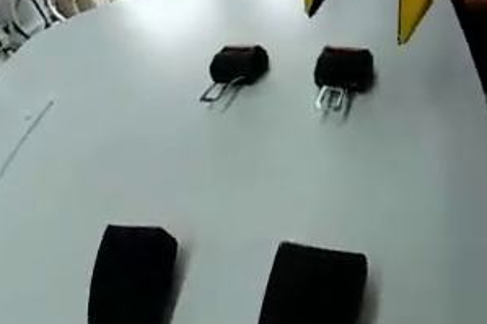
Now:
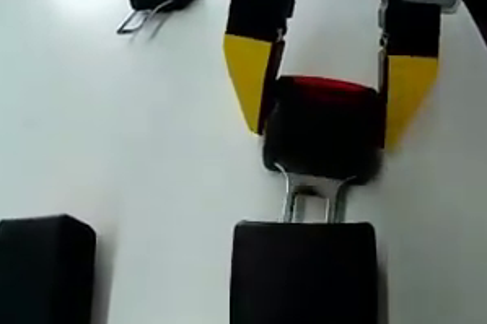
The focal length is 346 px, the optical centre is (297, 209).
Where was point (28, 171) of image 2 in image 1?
[126, 197]
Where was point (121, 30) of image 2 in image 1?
[203, 98]
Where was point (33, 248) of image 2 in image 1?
[131, 249]
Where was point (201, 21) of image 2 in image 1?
[267, 95]
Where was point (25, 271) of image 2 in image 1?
[125, 260]
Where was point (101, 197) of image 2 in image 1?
[184, 222]
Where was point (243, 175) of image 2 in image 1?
[286, 215]
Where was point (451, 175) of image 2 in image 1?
[440, 223]
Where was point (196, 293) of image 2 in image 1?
[243, 291]
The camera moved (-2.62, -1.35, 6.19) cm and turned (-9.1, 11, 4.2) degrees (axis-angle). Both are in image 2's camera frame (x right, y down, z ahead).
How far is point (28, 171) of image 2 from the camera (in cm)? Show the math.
In image 1: (126, 197)
Lens distortion: too large to triangulate
Depth by eye ≈ 15.9 cm
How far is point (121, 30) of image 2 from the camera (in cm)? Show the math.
In image 1: (203, 98)
Lens distortion: too large to triangulate
Depth by eye ≈ 20.4 cm
